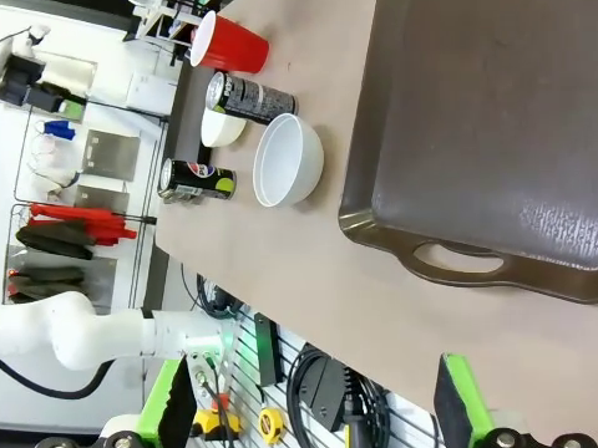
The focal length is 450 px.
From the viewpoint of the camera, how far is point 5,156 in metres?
3.348

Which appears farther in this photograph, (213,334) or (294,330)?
(213,334)

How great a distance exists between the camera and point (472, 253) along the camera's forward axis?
1.086ft

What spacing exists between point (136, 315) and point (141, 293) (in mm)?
3427

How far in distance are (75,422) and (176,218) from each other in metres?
4.146

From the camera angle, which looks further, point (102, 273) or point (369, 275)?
point (102, 273)

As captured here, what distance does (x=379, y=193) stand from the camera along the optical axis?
1.428 ft

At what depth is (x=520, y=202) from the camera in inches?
11.84

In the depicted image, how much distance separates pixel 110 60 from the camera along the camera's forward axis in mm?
3684

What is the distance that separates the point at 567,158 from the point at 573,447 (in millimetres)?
245

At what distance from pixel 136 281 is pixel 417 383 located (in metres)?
4.125

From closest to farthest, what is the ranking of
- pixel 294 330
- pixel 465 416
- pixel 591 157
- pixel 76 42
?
pixel 465 416 → pixel 591 157 → pixel 294 330 → pixel 76 42

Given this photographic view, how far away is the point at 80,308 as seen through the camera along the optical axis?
2.840ft

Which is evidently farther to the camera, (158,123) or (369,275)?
(158,123)

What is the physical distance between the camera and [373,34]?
43.8 cm

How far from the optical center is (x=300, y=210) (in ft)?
1.828

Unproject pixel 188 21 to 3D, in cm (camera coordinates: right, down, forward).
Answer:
(-73.9, -135.8, 276.8)

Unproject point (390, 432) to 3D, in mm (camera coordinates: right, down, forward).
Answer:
(126, 286, 568)

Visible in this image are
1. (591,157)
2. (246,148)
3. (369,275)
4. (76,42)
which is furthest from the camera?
(76,42)

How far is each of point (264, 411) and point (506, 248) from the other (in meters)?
0.642

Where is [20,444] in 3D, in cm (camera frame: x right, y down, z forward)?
(-294.2, 228.5, 371.0)

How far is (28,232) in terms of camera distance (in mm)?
3466

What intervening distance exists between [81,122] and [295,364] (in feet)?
12.100
